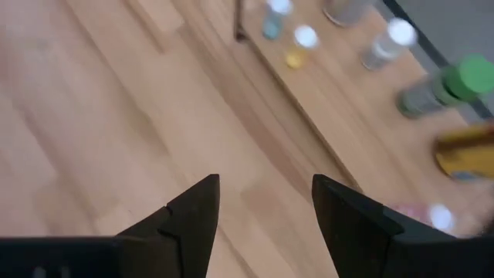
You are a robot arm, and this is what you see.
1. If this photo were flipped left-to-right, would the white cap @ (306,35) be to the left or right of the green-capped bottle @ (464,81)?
right
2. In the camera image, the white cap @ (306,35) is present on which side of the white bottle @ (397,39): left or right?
left
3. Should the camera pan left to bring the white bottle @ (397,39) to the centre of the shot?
no
